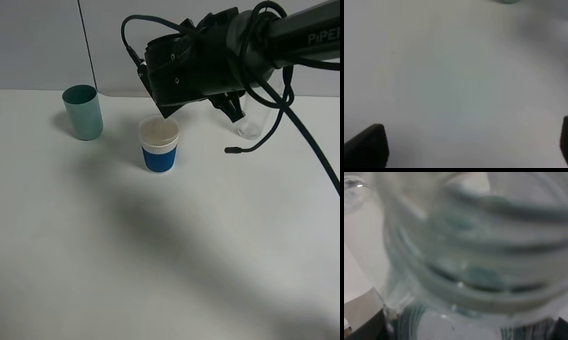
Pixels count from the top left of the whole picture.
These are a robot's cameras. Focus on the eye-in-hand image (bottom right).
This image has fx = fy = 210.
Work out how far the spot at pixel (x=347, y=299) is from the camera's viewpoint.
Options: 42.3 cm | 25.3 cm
42.3 cm
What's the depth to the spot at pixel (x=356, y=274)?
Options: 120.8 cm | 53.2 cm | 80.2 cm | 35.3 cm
35.3 cm
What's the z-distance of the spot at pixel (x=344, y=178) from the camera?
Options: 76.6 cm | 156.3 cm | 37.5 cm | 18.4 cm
18.4 cm
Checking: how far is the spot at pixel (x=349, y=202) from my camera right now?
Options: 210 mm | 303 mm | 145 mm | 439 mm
210 mm
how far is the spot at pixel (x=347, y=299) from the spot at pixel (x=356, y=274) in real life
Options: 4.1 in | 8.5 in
4.1 in
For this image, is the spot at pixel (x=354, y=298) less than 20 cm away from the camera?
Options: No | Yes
No
